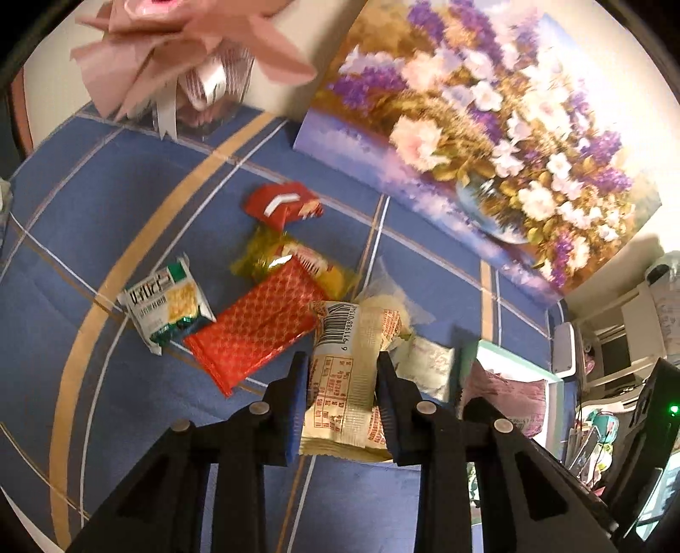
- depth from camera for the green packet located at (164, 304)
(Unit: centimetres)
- 17.4 cm
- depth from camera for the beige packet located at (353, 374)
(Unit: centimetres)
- 11.7 cm
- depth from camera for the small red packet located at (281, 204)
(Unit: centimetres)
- 23.7 cm
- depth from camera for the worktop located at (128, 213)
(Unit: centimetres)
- 20.9 cm
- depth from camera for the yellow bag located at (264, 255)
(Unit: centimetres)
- 21.6 cm
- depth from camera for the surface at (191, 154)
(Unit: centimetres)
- 26.9 cm
